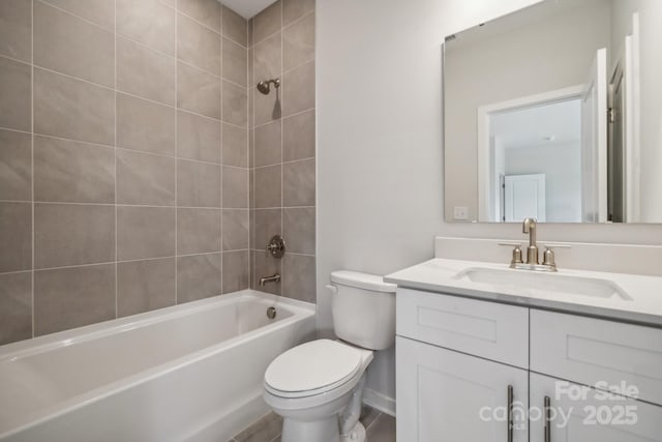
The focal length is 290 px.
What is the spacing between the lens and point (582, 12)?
1098mm

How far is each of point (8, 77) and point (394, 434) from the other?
238 centimetres

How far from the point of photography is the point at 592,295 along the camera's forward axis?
3.13 feet

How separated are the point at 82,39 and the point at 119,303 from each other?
1.36 m

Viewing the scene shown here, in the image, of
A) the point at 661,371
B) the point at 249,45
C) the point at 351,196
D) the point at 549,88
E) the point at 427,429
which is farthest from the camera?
the point at 249,45

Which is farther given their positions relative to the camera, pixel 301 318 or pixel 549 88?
pixel 301 318

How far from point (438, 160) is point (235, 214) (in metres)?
1.45

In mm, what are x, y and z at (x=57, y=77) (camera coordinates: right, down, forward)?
(-1297, -681, 1369)

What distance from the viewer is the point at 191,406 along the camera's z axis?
1.23 meters

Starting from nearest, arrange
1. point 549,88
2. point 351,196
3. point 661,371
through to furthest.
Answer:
1. point 661,371
2. point 549,88
3. point 351,196

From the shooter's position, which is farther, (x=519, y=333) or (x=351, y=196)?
(x=351, y=196)

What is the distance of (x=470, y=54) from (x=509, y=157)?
0.51 meters

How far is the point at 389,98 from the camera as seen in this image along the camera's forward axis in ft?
5.09

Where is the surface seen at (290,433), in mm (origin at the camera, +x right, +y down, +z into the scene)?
(-169, 876, 1193)

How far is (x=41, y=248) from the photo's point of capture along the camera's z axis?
1.34 meters

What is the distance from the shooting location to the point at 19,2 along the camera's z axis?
4.18ft

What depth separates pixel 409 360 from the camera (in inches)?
37.8

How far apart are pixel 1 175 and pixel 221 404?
1.38 m

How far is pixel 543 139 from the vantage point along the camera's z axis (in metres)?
1.18

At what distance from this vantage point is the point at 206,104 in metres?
1.95

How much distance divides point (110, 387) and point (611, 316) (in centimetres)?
153

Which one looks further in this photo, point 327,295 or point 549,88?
point 327,295

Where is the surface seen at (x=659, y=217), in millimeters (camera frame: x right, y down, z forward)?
(1117, -11, 983)
